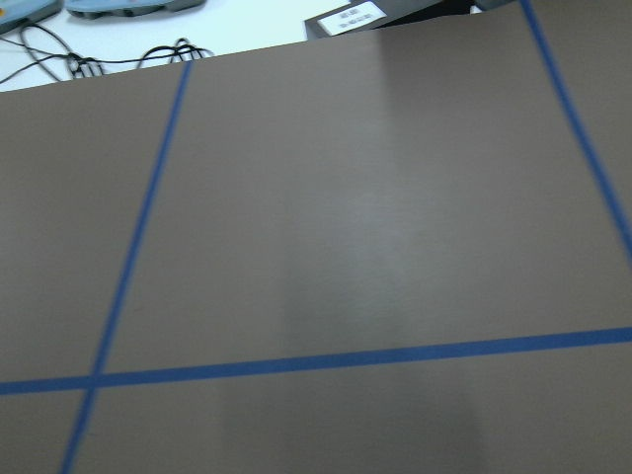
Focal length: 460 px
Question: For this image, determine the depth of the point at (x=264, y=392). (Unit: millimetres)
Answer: 316

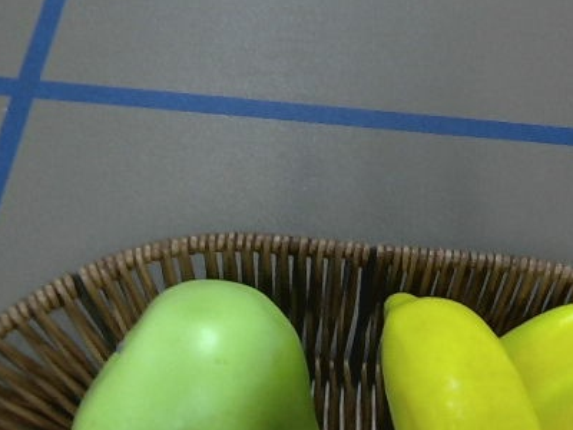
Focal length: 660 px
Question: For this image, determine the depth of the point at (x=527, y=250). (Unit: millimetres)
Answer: 283

